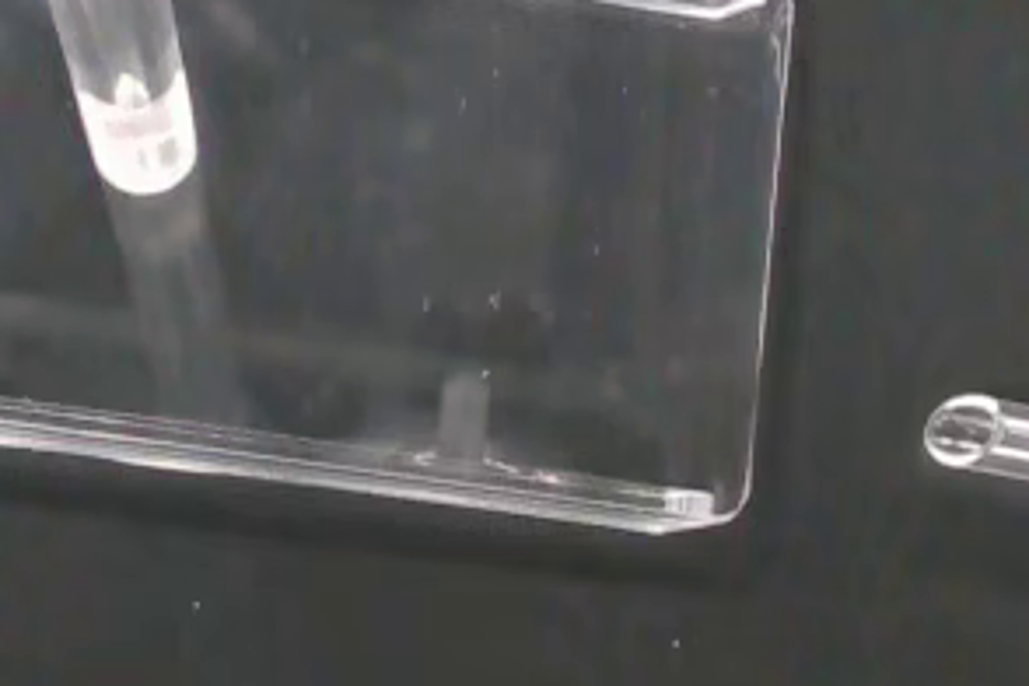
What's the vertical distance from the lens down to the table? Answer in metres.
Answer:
0.314
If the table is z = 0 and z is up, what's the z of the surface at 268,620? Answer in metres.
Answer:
0.000
